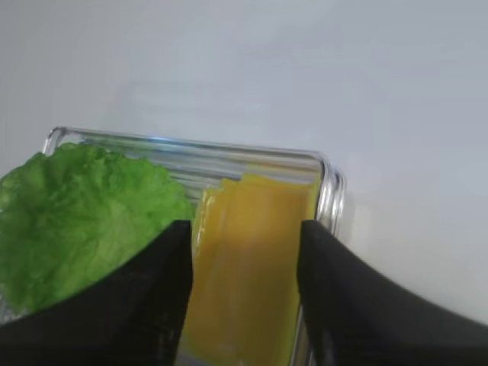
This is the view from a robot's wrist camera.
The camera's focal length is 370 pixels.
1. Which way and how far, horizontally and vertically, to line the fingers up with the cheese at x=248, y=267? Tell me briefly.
Roughly 0.1 inches to the right and 2.0 inches down.
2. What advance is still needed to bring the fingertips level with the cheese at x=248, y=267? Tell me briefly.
2.3 inches forward.
